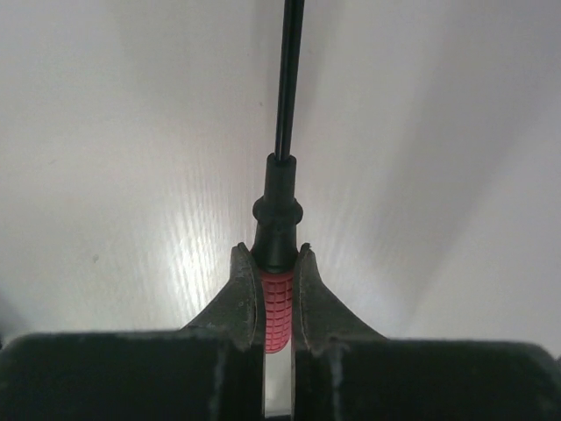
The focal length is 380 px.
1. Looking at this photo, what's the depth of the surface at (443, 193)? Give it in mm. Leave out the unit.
222
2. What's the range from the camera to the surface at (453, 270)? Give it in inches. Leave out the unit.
10.9
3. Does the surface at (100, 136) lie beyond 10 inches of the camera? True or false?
false
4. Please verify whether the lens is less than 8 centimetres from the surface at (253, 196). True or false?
false
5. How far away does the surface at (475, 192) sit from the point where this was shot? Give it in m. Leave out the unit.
0.225
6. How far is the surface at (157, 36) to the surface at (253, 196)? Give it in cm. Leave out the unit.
9.1
